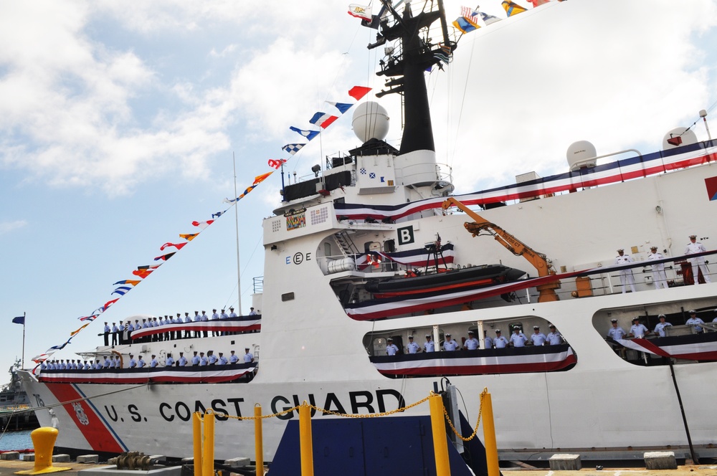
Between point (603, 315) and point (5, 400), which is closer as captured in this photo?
point (603, 315)

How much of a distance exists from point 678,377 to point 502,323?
3.84 metres

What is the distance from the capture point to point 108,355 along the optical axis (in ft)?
63.9

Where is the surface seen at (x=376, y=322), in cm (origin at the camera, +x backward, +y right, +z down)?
(-1315, 45, 209)

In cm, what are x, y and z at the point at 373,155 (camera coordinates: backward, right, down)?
(-1711, 47, -262)

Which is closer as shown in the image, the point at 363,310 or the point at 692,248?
the point at 692,248

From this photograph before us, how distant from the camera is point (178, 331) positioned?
699 inches

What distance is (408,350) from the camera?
42.2 feet

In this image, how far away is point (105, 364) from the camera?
1900 cm

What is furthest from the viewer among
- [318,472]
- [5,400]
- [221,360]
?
[5,400]

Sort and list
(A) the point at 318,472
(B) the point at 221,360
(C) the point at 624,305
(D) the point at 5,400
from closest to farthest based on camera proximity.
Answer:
1. (A) the point at 318,472
2. (C) the point at 624,305
3. (B) the point at 221,360
4. (D) the point at 5,400

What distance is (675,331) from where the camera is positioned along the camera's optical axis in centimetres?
1080

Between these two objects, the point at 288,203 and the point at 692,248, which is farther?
the point at 288,203

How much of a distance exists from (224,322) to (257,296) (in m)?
1.67

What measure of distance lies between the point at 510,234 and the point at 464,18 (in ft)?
21.6

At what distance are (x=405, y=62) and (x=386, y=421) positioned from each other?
15.4 m

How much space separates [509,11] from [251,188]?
9.90 metres

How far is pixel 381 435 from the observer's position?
6.39 metres

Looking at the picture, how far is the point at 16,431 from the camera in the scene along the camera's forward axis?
5591 centimetres

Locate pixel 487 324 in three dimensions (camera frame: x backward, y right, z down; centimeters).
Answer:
(-1284, 311, 207)

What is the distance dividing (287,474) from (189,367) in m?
9.41

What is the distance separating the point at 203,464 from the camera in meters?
7.25

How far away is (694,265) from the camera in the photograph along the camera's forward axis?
11.1 meters
